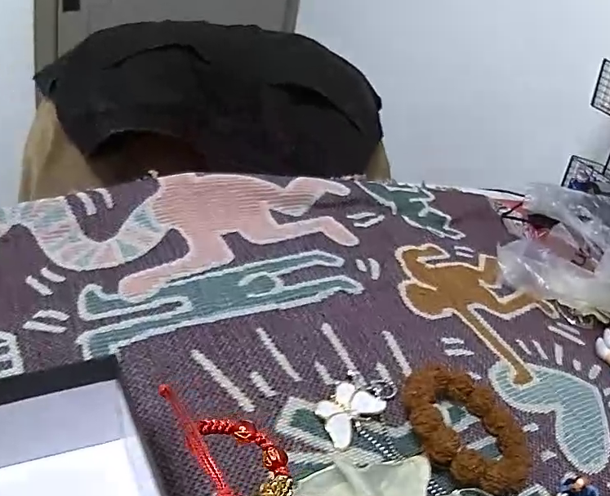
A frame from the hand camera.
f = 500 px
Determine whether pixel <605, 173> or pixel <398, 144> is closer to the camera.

Pixel <605, 173>.

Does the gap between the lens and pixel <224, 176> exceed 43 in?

No.

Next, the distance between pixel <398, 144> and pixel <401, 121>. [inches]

About 3 in.

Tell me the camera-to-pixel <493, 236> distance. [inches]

About 23 in.

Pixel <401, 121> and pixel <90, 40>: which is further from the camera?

Pixel <401, 121>.

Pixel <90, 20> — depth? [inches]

About 55 in.

